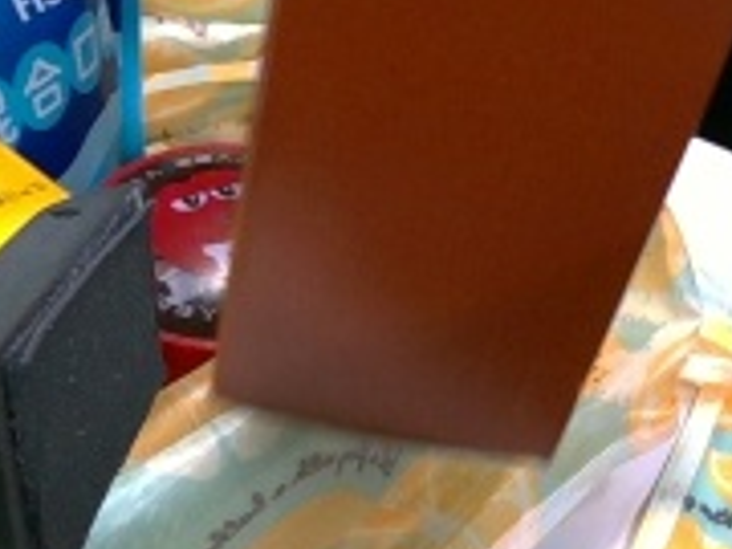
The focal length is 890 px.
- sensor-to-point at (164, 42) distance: 237 mm
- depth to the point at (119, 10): 200 mm
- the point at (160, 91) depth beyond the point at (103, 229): 151 mm
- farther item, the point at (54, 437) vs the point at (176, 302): the point at (176, 302)
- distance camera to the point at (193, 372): 154 mm
